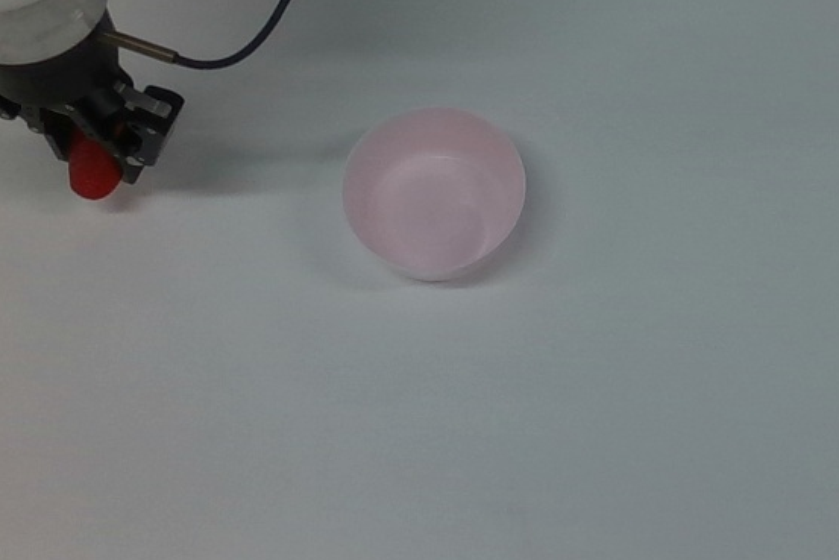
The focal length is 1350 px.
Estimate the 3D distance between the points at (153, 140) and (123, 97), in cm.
3.2
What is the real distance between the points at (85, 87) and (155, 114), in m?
0.048
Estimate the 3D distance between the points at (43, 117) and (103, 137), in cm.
4.2
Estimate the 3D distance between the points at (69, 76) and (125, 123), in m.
0.109
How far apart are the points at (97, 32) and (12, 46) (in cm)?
6.0
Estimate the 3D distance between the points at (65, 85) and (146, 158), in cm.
9.8
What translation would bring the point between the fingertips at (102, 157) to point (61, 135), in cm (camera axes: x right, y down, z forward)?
-1.9, -1.3, -2.1
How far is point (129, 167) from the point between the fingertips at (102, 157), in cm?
3.2
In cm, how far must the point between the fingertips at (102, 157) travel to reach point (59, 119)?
4.1
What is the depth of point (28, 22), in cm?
67.1
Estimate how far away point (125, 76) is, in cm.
78.0
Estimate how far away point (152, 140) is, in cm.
80.1
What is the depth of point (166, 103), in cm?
79.0
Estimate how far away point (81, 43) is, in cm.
72.3
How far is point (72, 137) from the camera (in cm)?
87.6
